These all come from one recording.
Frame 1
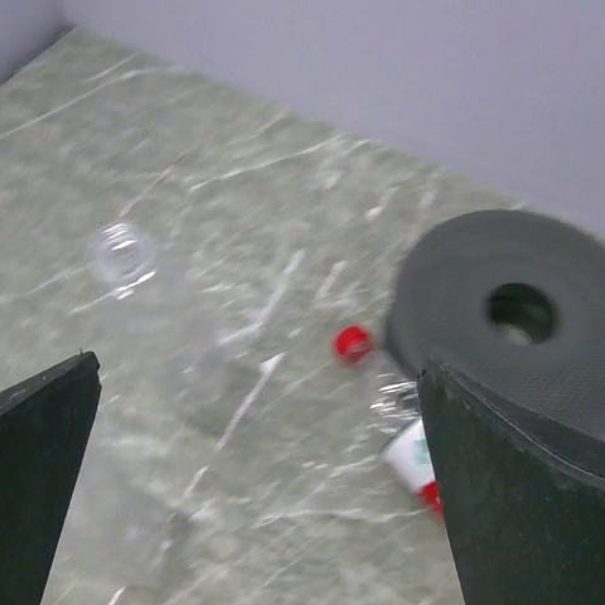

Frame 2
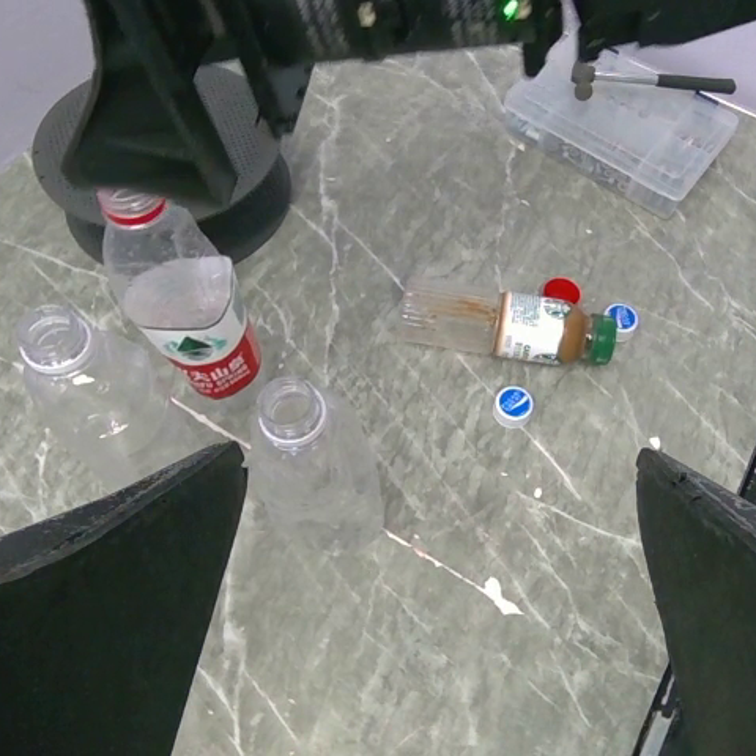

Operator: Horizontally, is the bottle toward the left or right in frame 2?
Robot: right
